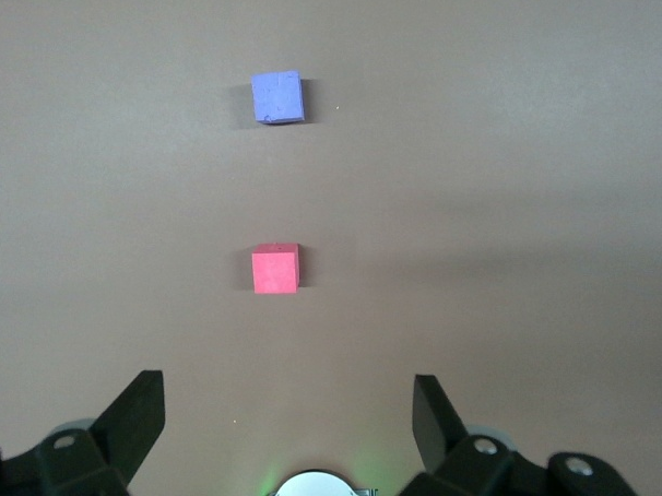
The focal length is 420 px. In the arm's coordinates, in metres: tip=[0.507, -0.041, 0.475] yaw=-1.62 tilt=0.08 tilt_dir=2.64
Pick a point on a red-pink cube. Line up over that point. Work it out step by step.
Red-pink cube: pixel (274, 260)
Going straight down, the gripper lands at: (320, 229)
Error right in the picture: about -0.062 m
Error up in the picture: about -0.035 m
Picture right, in the arm's axes = (cos(yaw), sin(yaw)) = (cos(-1.62), sin(-1.62)) = (-0.049, -0.999)
Picture up, in the arm's axes = (-sin(yaw), cos(yaw)) = (0.999, -0.049)
Move = error right * picture right + error up * picture up = -0.062 * (-0.049, -0.999) + (-0.035) * (0.999, -0.049) = (-0.032, 0.064) m
Goal = tip + move = (0.507, -0.041) + (-0.032, 0.064) = (0.475, 0.023) m
Length of the move = sqrt((-0.032)^2 + 0.064^2) = 0.072 m
Lined up before the move (within 0.02 m)? 0.072 >= 0.02, so no
